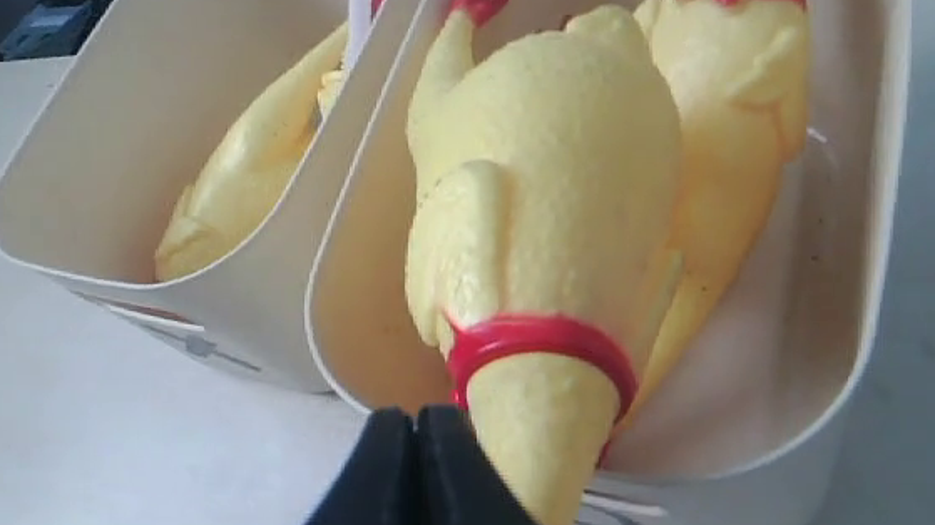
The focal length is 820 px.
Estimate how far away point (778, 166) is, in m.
0.31
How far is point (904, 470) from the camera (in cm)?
32.0
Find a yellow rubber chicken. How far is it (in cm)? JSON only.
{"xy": [542, 273], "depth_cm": 21.8}
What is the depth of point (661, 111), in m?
0.26
